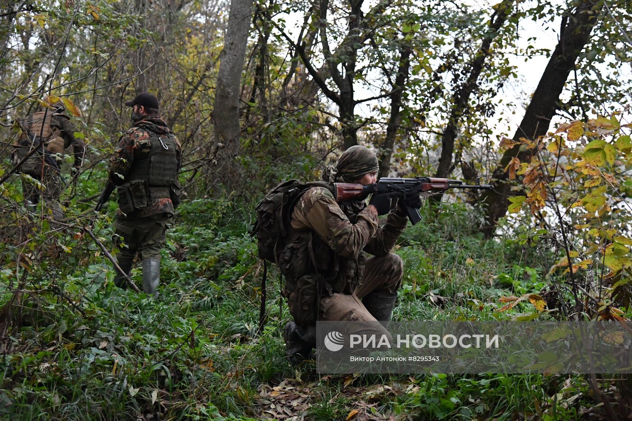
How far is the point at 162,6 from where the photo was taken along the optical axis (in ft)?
35.7

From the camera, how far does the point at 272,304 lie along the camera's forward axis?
5.21 meters

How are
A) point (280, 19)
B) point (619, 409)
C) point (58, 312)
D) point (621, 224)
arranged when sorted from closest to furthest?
point (619, 409) → point (58, 312) → point (621, 224) → point (280, 19)

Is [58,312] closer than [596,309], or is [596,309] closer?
[596,309]

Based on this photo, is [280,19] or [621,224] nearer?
[621,224]

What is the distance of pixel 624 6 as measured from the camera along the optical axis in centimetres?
694

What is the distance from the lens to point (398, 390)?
3529 mm

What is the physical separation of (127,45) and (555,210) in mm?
8009

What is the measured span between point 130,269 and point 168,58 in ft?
17.5

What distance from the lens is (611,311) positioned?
3008mm

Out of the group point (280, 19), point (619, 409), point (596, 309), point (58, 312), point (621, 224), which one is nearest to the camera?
point (619, 409)

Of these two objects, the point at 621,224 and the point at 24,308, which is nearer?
the point at 24,308

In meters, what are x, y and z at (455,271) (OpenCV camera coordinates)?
(1.42, 0.62, 5.81)

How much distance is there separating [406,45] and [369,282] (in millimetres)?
4463

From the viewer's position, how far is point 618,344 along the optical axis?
2996mm

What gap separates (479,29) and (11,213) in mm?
6158

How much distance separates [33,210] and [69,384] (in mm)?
1247

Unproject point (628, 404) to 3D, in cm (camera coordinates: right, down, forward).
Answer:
(147, 92, 271)

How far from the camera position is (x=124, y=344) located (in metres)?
3.71

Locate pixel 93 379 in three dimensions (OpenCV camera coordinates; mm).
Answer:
(-1251, 953, 3227)

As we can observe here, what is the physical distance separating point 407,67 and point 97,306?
234 inches

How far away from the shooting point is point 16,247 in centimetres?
341

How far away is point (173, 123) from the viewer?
963cm
